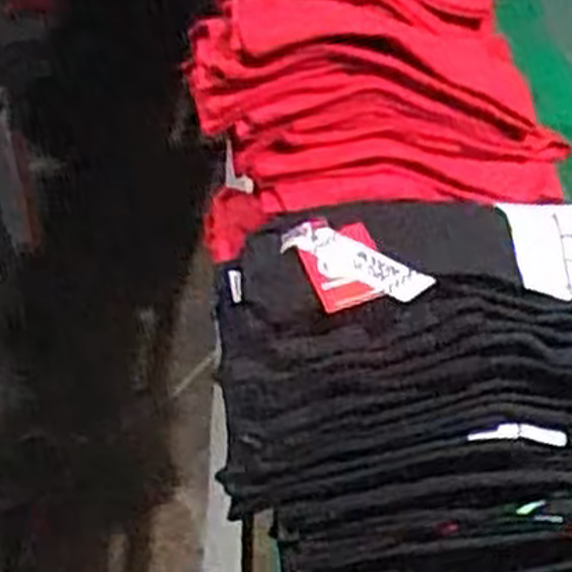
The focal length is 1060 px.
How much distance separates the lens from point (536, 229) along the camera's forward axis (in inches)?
29.73

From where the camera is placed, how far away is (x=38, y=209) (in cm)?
285.4

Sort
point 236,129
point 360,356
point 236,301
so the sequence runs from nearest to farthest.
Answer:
point 360,356 < point 236,301 < point 236,129

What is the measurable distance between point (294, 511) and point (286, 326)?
0.129 metres

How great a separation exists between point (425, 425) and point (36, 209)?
2283mm

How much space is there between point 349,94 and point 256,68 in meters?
0.084

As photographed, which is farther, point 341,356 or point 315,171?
point 315,171

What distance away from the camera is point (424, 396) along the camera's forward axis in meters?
0.695

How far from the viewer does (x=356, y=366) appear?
2.252 feet

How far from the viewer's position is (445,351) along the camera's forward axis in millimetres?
690

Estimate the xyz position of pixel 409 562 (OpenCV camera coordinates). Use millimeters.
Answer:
(87, 197, 746)

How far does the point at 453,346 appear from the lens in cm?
69.0

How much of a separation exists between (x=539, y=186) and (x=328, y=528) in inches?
16.50

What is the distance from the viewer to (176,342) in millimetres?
2777

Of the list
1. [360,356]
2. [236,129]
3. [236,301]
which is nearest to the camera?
[360,356]

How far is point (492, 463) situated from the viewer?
2.359 feet

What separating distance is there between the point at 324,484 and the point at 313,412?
0.177 feet

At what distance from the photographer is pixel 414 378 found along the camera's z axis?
2.264 ft

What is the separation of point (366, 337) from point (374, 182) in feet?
0.894

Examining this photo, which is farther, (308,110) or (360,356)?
(308,110)

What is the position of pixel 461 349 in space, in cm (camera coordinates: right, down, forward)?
(11.5, 4.2, 69.1)

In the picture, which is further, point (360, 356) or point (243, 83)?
point (243, 83)

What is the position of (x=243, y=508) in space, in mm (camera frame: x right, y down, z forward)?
(-29, 152, 725)
